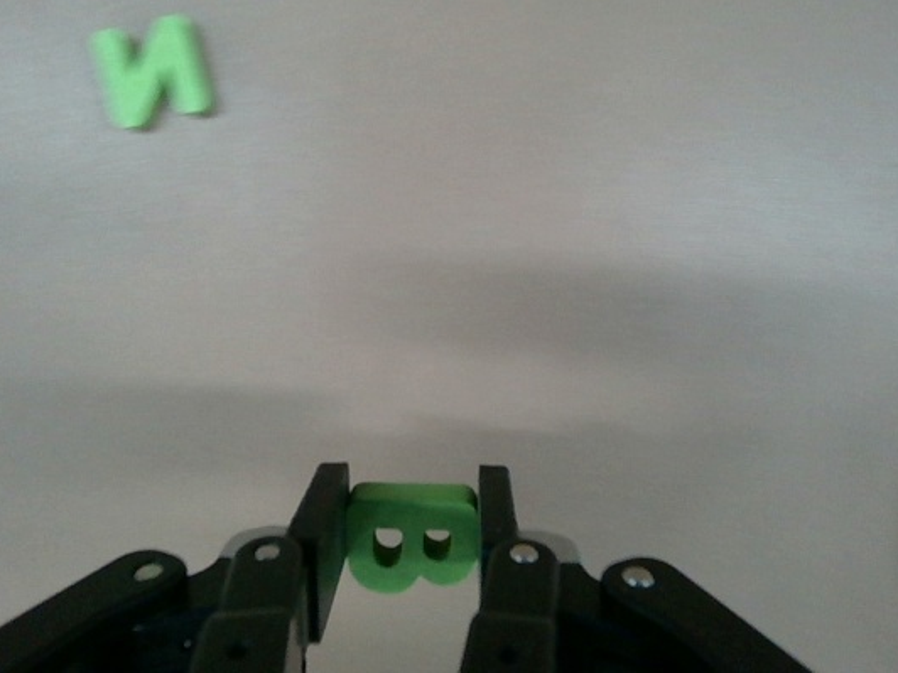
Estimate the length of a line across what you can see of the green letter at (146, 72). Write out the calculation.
Actual span ≈ 3.3 cm
Opposite edges: (101, 83), (203, 60)
Span in pixels = √((203 − 101)² + (83 − 60)²) = 105 px
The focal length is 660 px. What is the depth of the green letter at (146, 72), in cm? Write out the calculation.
Depth = focal length × actual span / span in pixels = 660 × 3.3 / 105 = 20.7 cm
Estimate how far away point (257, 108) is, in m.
0.217
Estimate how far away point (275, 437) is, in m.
0.229
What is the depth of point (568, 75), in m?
0.226
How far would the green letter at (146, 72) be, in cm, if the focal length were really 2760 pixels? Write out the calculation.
Depth = focal length × actual span / span in pixels = 2760 × 3.3 / 105 = 86.7 cm
